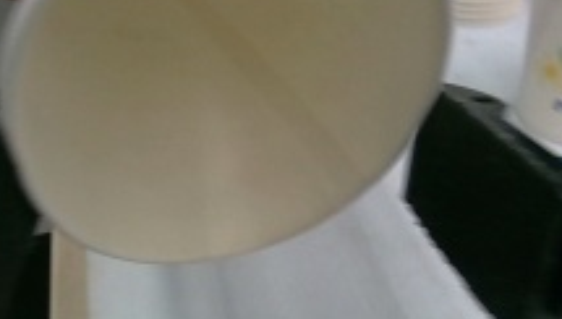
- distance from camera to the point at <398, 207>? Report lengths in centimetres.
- 26.0 cm
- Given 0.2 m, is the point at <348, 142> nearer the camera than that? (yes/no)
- yes
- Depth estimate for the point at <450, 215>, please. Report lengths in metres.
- 0.101 m
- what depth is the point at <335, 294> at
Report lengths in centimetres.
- 22.1 cm
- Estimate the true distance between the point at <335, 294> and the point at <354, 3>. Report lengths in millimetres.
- 135 mm
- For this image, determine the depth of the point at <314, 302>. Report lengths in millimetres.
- 218 mm
